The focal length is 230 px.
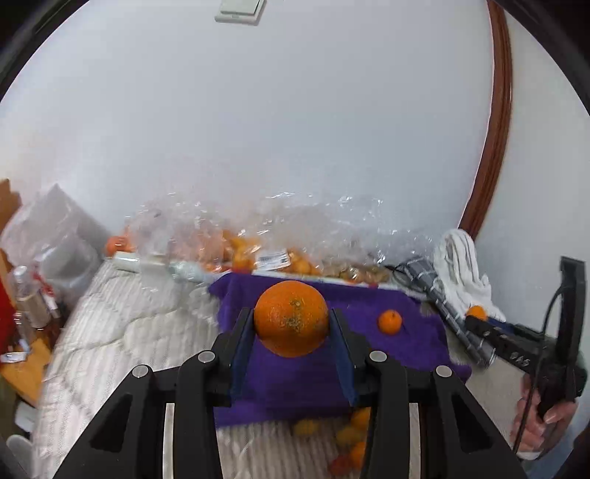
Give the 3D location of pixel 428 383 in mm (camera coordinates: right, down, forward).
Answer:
(50, 47, 62)

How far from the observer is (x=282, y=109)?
0.36 meters

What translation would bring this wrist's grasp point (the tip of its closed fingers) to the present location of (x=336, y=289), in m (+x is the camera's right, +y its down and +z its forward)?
(0.076, 0.023, 0.242)

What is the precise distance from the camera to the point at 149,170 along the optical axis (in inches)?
14.38

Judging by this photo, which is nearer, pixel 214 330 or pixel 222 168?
pixel 214 330

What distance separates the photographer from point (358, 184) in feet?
1.55

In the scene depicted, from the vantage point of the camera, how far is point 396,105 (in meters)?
0.39

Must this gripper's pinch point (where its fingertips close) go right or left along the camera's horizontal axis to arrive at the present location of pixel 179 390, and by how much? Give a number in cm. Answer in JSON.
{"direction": "left", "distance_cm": 3.6}

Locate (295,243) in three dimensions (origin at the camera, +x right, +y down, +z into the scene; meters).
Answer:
(0.006, -0.023, 0.429)

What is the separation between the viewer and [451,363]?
10.14 inches

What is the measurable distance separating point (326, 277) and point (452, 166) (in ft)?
1.65

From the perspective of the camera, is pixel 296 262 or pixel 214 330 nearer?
pixel 214 330

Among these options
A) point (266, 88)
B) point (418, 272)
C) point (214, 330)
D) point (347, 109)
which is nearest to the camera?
point (214, 330)

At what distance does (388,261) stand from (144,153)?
1.914 ft

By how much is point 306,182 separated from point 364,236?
0.534ft

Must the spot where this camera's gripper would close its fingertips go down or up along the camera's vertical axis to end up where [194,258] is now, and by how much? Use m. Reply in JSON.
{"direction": "up", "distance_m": 0.030}

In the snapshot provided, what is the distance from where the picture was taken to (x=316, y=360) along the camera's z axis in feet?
0.88

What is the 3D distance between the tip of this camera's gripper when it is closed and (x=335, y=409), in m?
0.14

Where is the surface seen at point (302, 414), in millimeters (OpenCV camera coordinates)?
(11, 158, 185)

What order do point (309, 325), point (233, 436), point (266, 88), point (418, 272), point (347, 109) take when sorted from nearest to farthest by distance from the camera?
1. point (309, 325)
2. point (233, 436)
3. point (266, 88)
4. point (347, 109)
5. point (418, 272)

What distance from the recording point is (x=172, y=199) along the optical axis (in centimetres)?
34.8

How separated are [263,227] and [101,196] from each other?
1.252 feet

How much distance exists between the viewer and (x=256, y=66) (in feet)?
1.01

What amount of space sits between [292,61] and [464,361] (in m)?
0.66

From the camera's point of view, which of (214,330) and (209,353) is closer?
(209,353)

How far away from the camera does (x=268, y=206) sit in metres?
0.43

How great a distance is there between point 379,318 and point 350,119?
0.39 m
